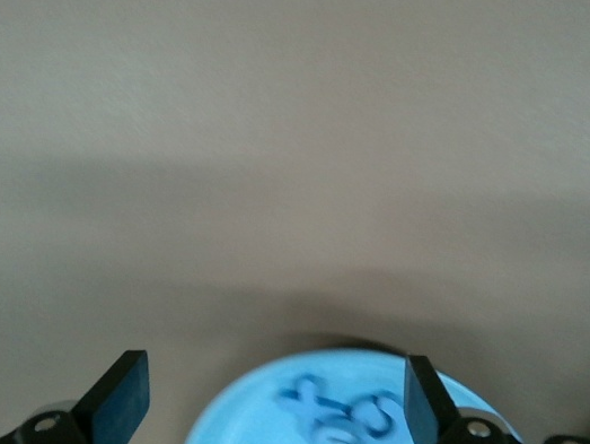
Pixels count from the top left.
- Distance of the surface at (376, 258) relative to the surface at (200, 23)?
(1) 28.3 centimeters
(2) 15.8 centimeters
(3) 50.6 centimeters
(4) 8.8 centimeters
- (2) 15.8 centimeters
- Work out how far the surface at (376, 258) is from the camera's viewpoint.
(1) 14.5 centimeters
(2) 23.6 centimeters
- (2) 23.6 centimeters
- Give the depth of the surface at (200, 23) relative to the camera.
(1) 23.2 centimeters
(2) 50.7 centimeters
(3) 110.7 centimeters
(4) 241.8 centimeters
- (1) 23.2 centimeters
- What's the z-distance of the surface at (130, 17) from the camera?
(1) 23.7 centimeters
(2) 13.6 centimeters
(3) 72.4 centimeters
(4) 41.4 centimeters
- (1) 23.7 centimeters
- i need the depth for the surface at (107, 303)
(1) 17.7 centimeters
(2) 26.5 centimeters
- (2) 26.5 centimeters
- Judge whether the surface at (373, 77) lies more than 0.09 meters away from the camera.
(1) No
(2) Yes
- (2) Yes
